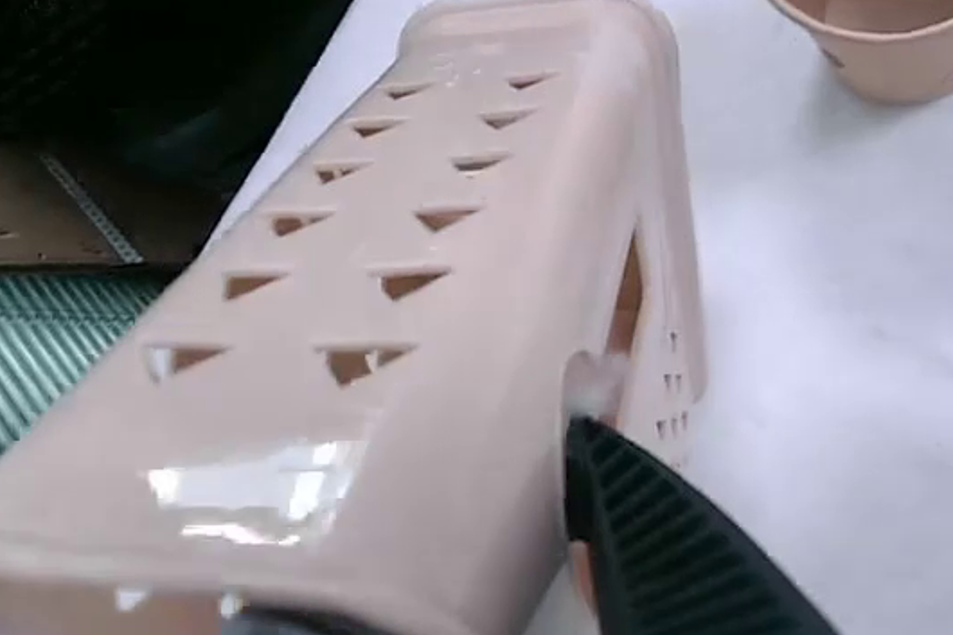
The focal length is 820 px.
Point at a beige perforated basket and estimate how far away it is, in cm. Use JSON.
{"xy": [324, 427], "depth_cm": 9.7}
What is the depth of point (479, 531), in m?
0.10
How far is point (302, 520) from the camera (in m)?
0.09
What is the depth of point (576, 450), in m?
0.12
